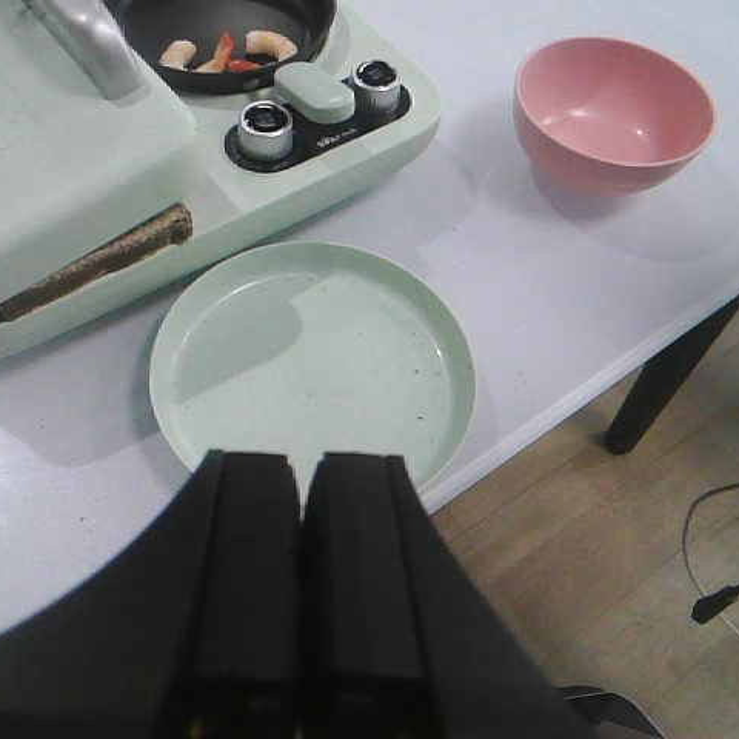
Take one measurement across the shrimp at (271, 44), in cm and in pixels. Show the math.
Actual span ~ 3.7 cm
Endpoints: (247, 40), (297, 50)
Apparent span = sqrt((297 - 247)**2 + (50 - 40)**2) = 51 px
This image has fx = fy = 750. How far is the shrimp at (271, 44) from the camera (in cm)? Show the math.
Depth = focal length * actual span / apparent span = 750 * 3.7 / 51 = 54.4 cm
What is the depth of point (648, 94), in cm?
55.0
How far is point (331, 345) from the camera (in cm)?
45.6
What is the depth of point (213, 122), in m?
0.482
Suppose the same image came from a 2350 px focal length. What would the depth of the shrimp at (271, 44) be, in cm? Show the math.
Depth = focal length * actual span / apparent span = 2350 * 3.7 / 51 = 170.5 cm
